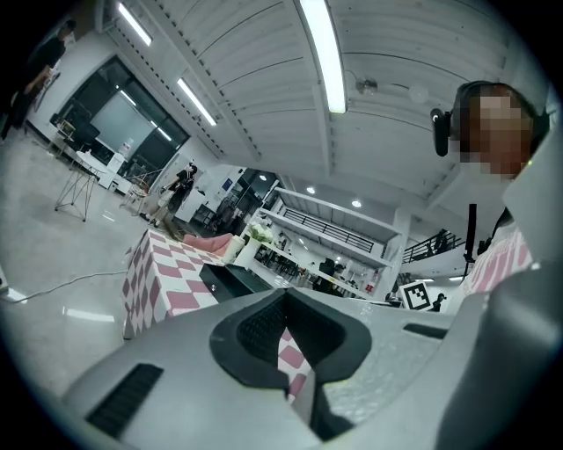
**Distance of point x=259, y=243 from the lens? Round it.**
0.8 m

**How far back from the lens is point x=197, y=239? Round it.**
1.6 m

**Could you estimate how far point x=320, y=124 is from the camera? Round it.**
1.5 m

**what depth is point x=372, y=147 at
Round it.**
1.6 m

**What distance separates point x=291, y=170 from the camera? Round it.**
3.0 m

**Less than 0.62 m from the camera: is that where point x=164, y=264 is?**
Yep

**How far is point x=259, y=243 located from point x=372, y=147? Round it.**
2.1 m

